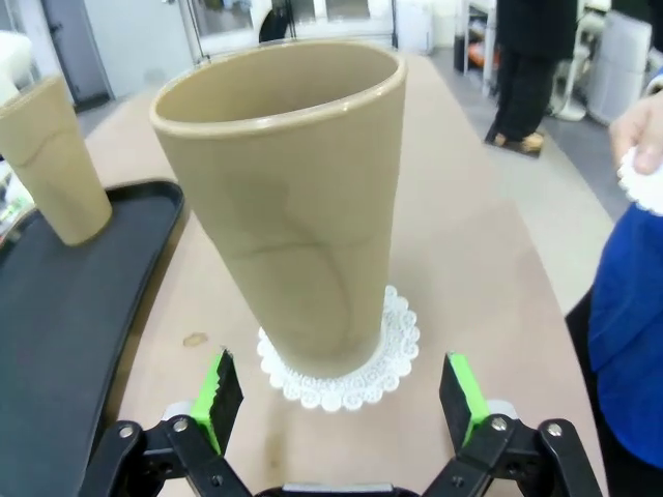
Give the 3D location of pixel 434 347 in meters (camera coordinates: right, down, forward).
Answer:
(0.059, 0.050, 0.211)

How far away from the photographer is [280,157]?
90 mm

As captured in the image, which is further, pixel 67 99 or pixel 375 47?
pixel 67 99

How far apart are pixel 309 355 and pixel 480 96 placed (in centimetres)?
281.2

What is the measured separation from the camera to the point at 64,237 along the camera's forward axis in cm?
30.7

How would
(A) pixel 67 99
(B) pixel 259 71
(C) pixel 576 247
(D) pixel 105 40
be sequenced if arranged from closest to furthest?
(B) pixel 259 71
(A) pixel 67 99
(C) pixel 576 247
(D) pixel 105 40

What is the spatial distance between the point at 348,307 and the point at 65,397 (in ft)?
0.681

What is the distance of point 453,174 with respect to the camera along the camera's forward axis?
327mm

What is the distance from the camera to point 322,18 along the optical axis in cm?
320.7

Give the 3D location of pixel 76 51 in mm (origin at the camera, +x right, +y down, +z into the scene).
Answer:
(-3165, -2597, 3300)

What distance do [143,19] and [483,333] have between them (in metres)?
4.290

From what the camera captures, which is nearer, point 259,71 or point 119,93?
point 259,71

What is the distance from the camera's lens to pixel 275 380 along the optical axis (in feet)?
0.679

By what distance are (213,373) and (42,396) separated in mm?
192

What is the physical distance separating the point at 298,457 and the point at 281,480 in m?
0.016

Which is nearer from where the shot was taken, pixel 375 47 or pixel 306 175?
pixel 306 175

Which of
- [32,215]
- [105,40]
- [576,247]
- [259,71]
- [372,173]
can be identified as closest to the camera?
[372,173]

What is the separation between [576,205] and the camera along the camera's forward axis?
1.571m

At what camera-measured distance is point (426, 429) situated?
17.9cm

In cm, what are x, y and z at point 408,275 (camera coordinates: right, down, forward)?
(5.0, 0.9, 25.1)

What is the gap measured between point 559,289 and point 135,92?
14.374 ft

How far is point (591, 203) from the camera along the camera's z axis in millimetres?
1569

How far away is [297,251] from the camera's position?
11.8 cm
